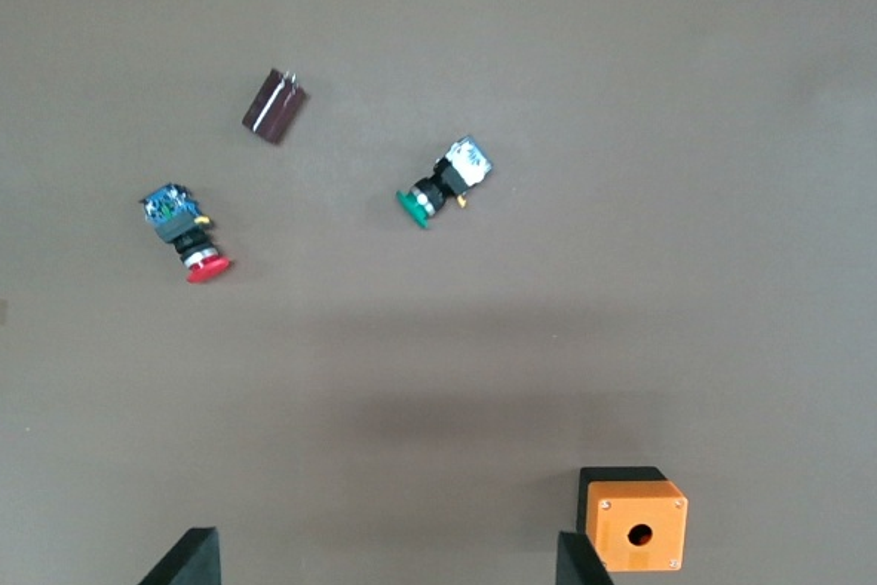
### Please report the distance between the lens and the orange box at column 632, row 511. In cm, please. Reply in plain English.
I'd say 49.2 cm.

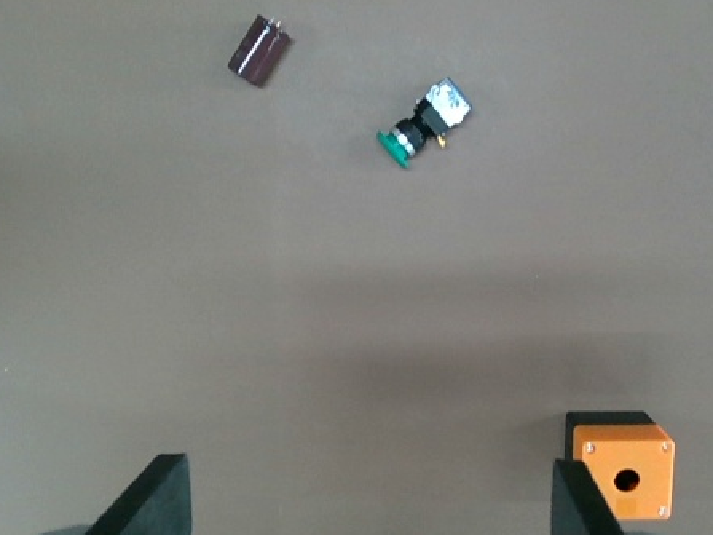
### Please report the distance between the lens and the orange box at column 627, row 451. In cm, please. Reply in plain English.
I'd say 51.3 cm.

